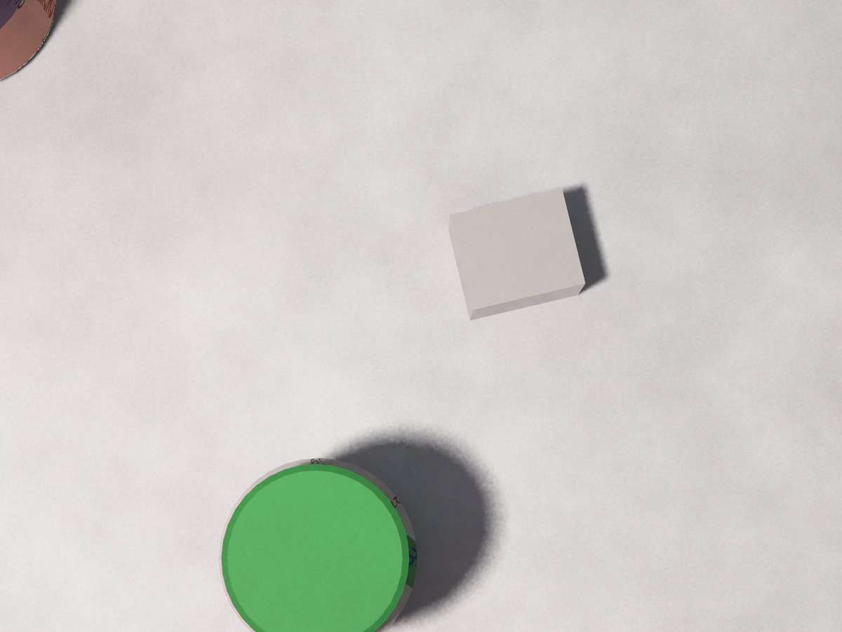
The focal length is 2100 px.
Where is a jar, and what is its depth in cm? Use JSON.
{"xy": [318, 550], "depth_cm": 62.0}
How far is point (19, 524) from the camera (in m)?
0.728
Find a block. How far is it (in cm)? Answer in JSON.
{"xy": [516, 254], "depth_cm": 70.3}
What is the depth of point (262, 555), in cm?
62.0
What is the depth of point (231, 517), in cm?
62.3
